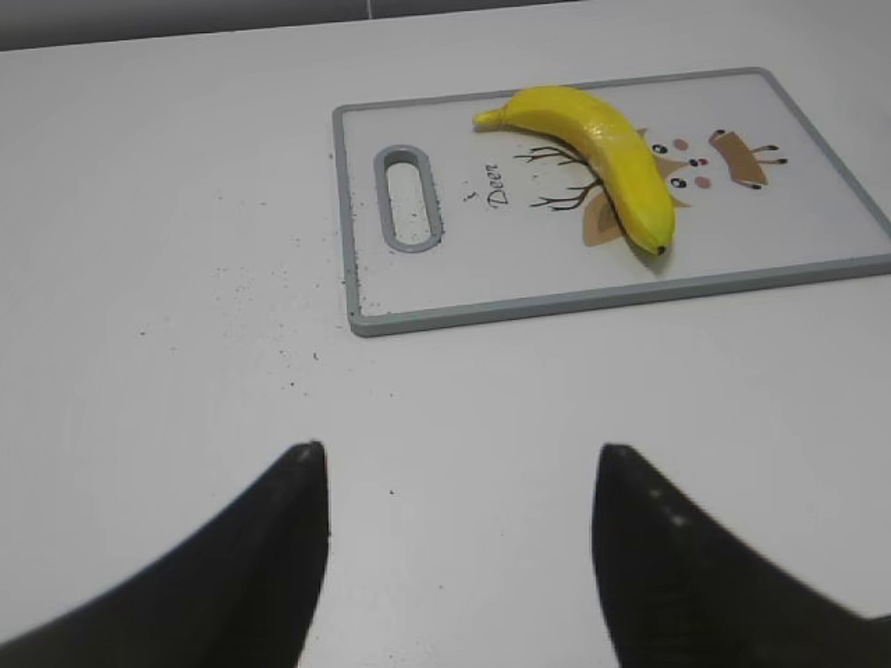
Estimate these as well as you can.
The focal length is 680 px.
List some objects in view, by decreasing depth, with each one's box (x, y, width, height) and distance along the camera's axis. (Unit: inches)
white cutting board: [334, 68, 557, 267], 18.3 in
yellow banana: [473, 86, 202, 169], 16.8 in

